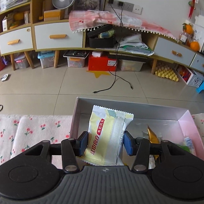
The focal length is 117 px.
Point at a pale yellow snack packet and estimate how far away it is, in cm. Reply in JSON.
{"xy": [106, 135], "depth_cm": 13.6}
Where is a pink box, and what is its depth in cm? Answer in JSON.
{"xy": [189, 124], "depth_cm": 21.5}
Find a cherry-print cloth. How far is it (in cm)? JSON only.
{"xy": [27, 130], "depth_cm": 18.2}
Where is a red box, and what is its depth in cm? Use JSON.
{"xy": [102, 62], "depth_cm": 86.1}
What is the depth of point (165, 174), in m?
0.050
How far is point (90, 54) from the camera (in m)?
0.838
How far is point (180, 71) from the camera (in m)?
1.123
